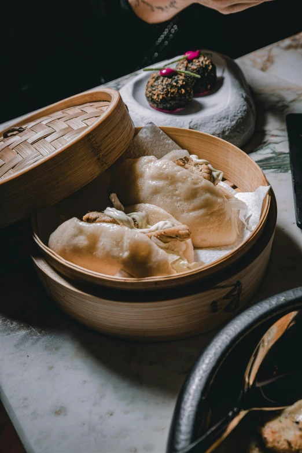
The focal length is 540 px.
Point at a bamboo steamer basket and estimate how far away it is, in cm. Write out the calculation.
Pixel: (164, 305)
Opposite edges: (63, 310), (259, 284)
Size in pixels = √((259 − 63)² + (310 − 284)²) = 198 px
True size ≈ 13.2 cm
Distance from the camera = focal length × true size ÷ size in pixels = 540 × 13.2 ÷ 198 = 36.0 cm
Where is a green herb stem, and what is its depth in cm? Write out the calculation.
Pixel: (175, 70)
Opposite edges: (144, 67), (199, 76)
Size in pixels = √((199 − 144)² + (76 − 67)²) = 56 px
True size ≈ 5.6 cm
Distance from the camera = focal length × true size ÷ size in pixels = 540 × 5.6 ÷ 56 = 54.0 cm
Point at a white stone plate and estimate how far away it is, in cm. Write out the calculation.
Pixel: (203, 109)
Opposite edges: (122, 99), (253, 107)
Size in pixels = √((253 − 122)² + (107 − 99)²) = 131 px
True size ≈ 13.0 cm
Distance from the camera = focal length × true size ÷ size in pixels = 540 × 13.0 ÷ 131 = 53.6 cm
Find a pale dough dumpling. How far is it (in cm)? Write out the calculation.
Pixel: (177, 197)
Opposite edges: (120, 166), (238, 231)
Size in pixels = √((238 − 120)² + (231 − 166)²) = 135 px
True size ≈ 9.9 cm
Distance from the camera = focal length × true size ÷ size in pixels = 540 × 9.9 ÷ 135 = 39.6 cm
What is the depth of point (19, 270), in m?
0.429
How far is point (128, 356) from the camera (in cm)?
36.7
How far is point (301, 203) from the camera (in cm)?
43.3
